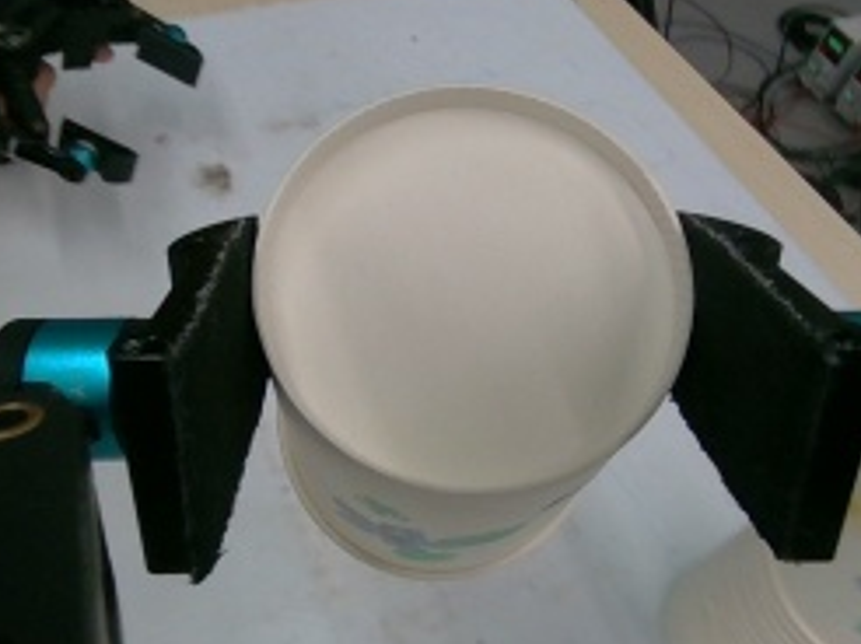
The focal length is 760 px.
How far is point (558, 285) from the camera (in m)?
0.10
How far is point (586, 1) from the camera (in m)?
0.67
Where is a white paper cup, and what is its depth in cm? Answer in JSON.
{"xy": [474, 292], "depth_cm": 9.8}
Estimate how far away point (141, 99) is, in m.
0.52
